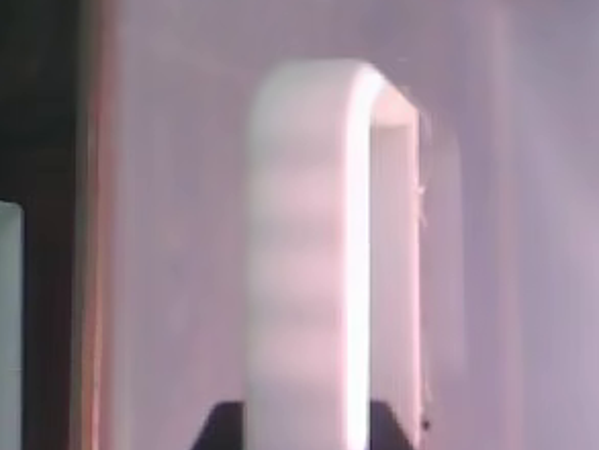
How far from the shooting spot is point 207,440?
0.10m

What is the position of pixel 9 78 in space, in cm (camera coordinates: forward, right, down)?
(32.9, -9.5, -4.8)

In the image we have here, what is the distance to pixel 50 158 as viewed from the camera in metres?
0.32

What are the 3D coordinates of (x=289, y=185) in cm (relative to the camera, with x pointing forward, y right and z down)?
(10.1, -0.1, -0.4)

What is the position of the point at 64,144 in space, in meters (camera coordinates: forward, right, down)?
(0.320, -0.075, -0.026)

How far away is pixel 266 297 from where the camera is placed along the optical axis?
100mm

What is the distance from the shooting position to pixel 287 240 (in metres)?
0.10

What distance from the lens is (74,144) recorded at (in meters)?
0.32

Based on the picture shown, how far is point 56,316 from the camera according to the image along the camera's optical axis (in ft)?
1.04

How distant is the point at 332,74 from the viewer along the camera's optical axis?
0.342 feet

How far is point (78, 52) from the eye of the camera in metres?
0.32

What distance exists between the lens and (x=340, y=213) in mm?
100
